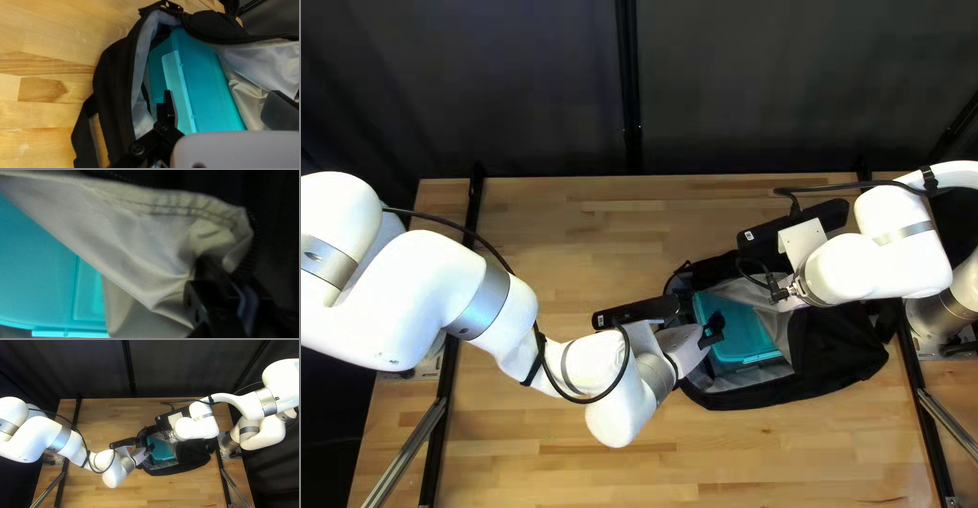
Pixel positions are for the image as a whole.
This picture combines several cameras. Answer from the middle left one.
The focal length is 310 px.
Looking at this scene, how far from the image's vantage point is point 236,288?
132 mm

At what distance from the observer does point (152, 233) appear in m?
0.149

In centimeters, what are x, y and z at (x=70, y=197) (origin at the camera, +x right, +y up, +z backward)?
(-3.8, 2.8, -14.7)

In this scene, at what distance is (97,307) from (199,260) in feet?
0.360

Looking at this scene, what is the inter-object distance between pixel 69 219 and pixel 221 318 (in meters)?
0.088

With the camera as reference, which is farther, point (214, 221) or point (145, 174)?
point (145, 174)

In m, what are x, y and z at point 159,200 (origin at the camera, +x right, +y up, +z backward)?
(0.004, 0.024, -0.142)

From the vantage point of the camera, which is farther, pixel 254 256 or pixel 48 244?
pixel 48 244

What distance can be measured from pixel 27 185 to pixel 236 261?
10.9 centimetres

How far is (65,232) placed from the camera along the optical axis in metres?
0.160

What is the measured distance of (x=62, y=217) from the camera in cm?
15.5

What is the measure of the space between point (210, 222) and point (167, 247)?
0.023 m

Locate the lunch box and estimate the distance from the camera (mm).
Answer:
(23, 258), 213 mm

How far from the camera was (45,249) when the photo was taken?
0.216 meters

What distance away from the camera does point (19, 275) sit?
21.4cm

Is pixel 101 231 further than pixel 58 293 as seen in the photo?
No

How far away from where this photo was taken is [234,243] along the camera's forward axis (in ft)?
0.503

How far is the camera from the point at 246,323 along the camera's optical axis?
0.426ft
